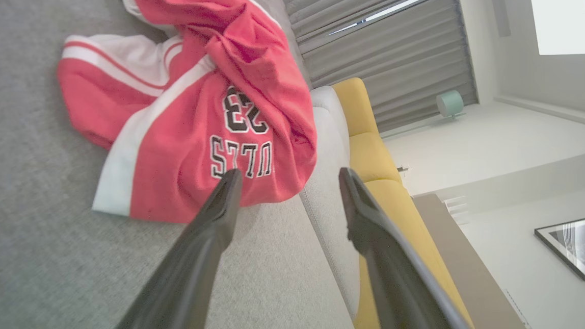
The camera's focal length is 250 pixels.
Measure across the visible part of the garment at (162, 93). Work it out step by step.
Real size ≈ 14.3 cm
Edges: (70, 118), (293, 59)
Size in the image = √((293 − 70)² + (118 − 59)²) = 231 px
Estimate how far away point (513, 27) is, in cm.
255.7
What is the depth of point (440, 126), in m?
3.025
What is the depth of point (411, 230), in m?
1.143
